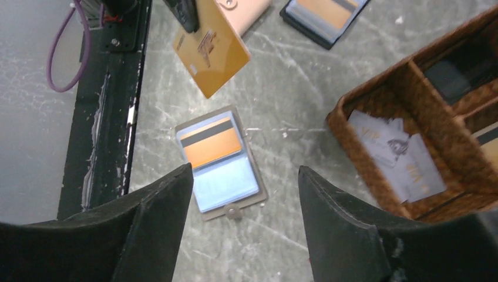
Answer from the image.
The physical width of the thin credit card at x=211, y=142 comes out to 5.5 cm.
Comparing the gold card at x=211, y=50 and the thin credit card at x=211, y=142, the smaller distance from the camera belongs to the gold card.
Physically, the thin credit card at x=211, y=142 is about 8.6 cm in length.
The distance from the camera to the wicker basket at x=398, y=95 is 37.6 cm.
